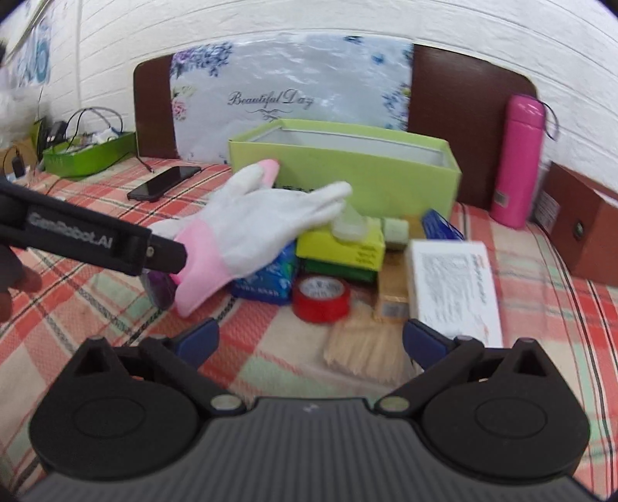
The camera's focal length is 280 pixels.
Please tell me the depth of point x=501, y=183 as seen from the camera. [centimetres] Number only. 35.4
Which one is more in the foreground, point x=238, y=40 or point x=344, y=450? point x=344, y=450
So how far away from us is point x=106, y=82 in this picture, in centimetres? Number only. 58.6
